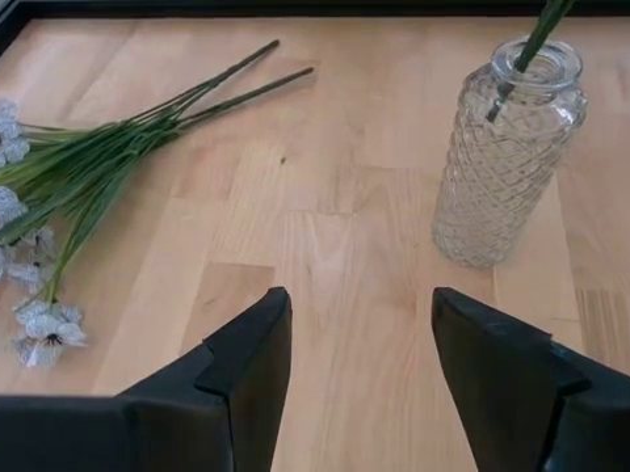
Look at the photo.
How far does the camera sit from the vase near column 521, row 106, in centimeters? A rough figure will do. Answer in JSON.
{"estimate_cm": 17}
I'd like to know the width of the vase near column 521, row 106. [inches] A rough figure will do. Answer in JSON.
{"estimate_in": 2}
